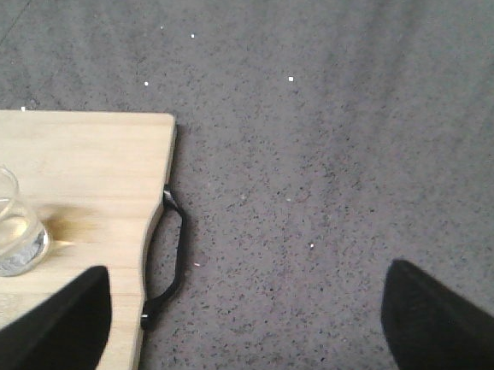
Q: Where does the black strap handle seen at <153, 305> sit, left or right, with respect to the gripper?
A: Left, as far as I can tell.
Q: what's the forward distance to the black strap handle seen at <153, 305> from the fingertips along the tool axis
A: 13.0 centimetres ahead.
